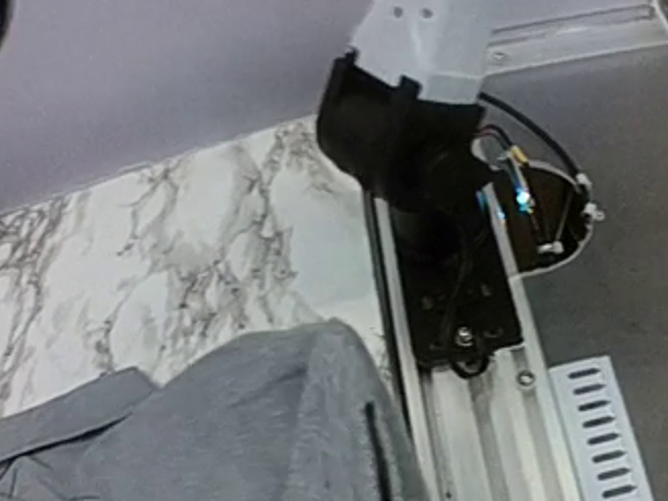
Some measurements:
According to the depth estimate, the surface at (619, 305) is 40.6 cm from the camera.
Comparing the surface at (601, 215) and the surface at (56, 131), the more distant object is the surface at (56, 131).
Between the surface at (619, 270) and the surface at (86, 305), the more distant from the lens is the surface at (86, 305).
